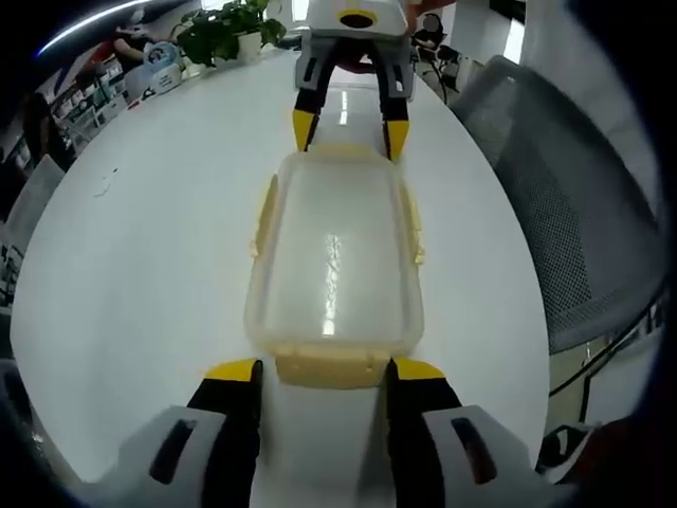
Prompt: Which has the lower depth value, point (428,141) or point (488,397)?
Response: Of the two, point (428,141) and point (488,397), the one nearest the camera is point (488,397).

Prompt: Is it more than 0.2 m from the camera to the container at (334,259)? Answer yes or no.
Response: No

Prompt: What's the camera depth reading for the white table at (159,265)? I need it in m.
Response: The camera sees the white table at (159,265) at a depth of 0.149 m.

Prompt: Point (333,448) — depth? I need it in m.
Response: Along the camera's viewing axis, point (333,448) is 0.096 m out.

